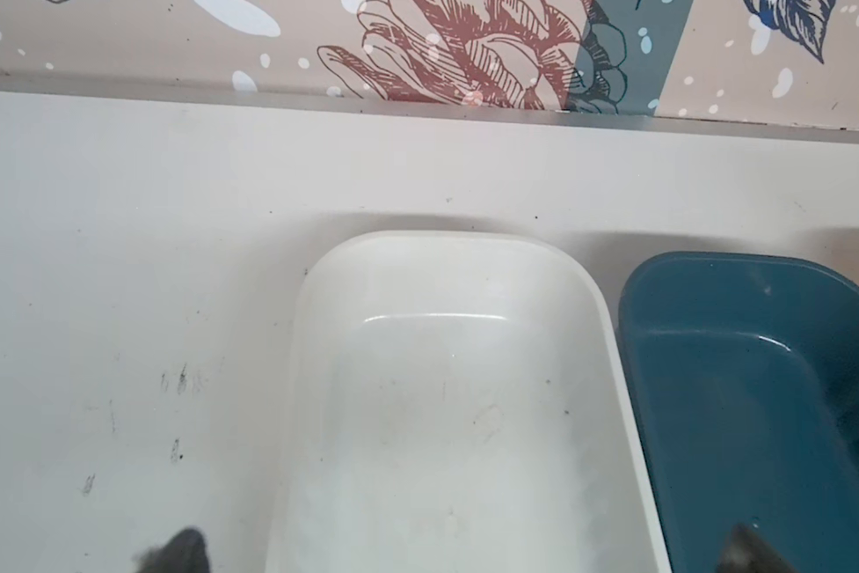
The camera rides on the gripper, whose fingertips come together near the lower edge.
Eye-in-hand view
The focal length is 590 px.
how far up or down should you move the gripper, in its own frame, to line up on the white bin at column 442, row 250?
The gripper should go 8.1 cm down.

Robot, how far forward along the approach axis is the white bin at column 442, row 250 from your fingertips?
Estimated 23.3 cm.

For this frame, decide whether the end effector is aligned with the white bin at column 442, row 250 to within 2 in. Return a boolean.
false

